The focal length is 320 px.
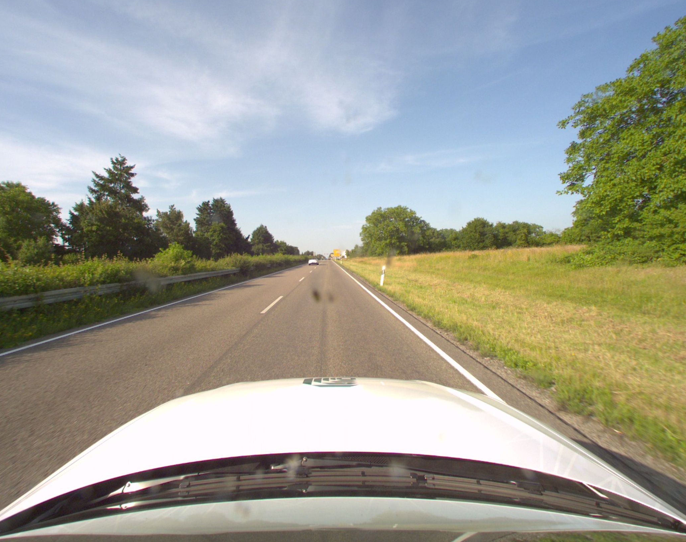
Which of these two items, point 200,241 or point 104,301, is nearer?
point 104,301

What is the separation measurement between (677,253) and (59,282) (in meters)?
20.1

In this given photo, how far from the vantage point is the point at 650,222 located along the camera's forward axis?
14227 millimetres

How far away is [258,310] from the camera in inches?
365

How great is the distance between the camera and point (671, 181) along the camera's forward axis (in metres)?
13.6

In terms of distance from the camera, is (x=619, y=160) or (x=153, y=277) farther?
(x=619, y=160)

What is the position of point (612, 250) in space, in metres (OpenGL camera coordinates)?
(11.83, 0.92, -15.00)

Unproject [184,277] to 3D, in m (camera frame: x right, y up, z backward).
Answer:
(-7.49, -0.31, -14.80)

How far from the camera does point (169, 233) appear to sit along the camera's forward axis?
59.9 meters

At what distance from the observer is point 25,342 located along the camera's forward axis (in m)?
5.81

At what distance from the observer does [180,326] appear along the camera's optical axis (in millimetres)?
7216

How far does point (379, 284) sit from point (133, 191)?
42282mm

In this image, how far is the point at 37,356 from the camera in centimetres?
498

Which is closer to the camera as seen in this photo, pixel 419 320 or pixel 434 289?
pixel 419 320

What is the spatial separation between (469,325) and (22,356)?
8010 millimetres

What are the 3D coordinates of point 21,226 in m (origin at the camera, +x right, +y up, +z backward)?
(-33.95, 4.59, -31.91)

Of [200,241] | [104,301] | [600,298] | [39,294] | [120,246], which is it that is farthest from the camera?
[200,241]

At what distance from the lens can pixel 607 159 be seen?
680 inches

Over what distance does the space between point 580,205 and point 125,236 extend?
41.6 metres

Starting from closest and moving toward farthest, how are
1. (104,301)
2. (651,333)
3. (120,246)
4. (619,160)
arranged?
(651,333) → (104,301) → (619,160) → (120,246)

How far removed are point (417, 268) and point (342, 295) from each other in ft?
54.5

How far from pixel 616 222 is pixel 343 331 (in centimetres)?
1805

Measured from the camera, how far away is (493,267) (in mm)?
19292
